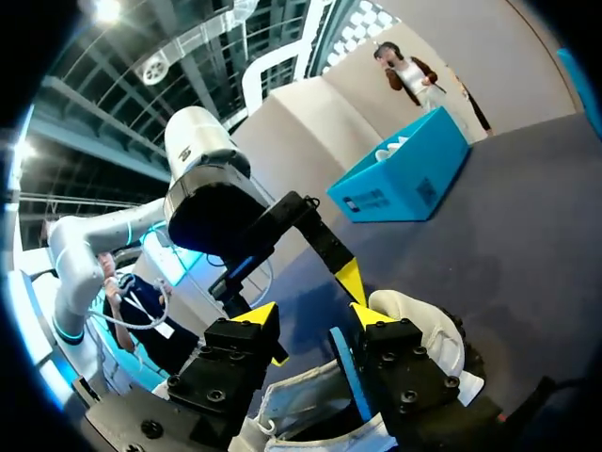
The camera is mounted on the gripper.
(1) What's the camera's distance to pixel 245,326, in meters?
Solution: That's 0.081 meters.
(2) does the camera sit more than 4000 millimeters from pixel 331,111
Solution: No
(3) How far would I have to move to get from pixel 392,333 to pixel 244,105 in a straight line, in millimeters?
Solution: roughly 6247 millimeters
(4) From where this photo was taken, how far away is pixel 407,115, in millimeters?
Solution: About 1587 millimeters from the camera.
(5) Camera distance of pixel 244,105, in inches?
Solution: Roughly 183.7 inches from the viewpoint.
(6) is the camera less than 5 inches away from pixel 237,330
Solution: Yes
